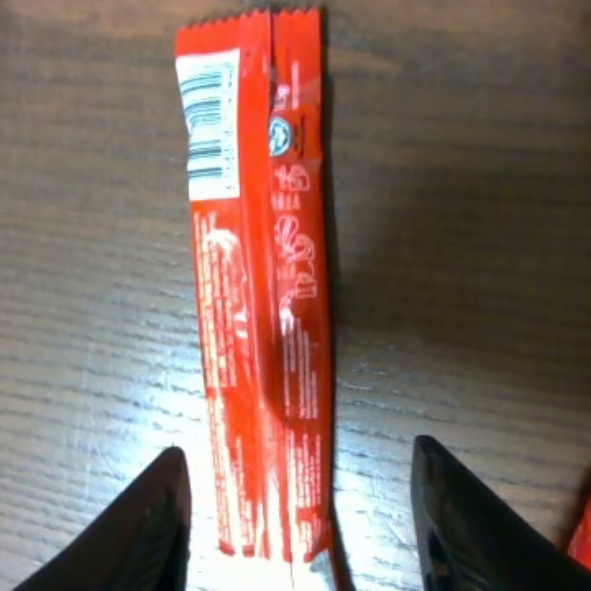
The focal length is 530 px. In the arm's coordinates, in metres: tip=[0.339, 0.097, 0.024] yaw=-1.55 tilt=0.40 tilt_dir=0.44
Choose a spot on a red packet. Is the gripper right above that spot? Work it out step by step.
Red packet: at (247, 56)
Spot straight below the gripper: (308, 438)
Error right in the image ≈ -0.014 m
Error up in the image ≈ 0.085 m
Image right, in the arm's axes = (cos(yaw), sin(yaw)) = (cos(-1.55), sin(-1.55)) = (0.021, -1.000)
Image up, in the arm's axes = (-sin(yaw), cos(yaw)) = (1.000, 0.021)
Move = error right · image right + error up · image up = -0.014 · (0.021, -1.000) + 0.085 · (1.000, 0.021) = (0.085, 0.016) m
New position = tip + move = (0.339, 0.097) + (0.085, 0.016) = (0.424, 0.113) m
Length of the move = √(0.085² + 0.016²) = 0.086 m
Lined up (within 0.02 m)? 0.086 ≥ 0.02, so no
